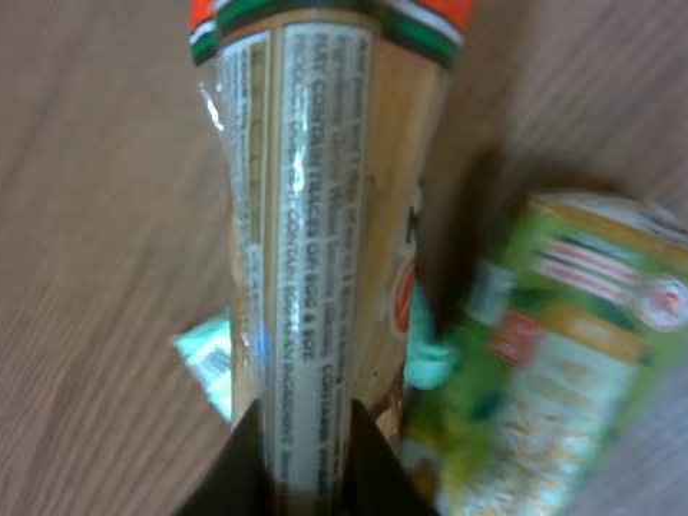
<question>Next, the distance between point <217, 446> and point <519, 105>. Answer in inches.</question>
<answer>Going straight from point <217, 446> to point <519, 105> covers 8.0 inches.</answer>
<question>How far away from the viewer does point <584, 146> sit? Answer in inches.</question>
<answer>The z-distance from the camera to point <584, 146> is 6.6 inches.</answer>
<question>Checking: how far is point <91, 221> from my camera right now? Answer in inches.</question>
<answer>Looking through the camera, point <91, 221> is about 8.7 inches away.</answer>
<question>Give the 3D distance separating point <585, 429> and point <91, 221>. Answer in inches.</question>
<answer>The distance of point <585, 429> from point <91, 221> is about 8.8 inches.</answer>
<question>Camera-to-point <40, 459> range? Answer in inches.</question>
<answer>From the viewpoint of this photo, point <40, 459> is 10.3 inches away.</answer>
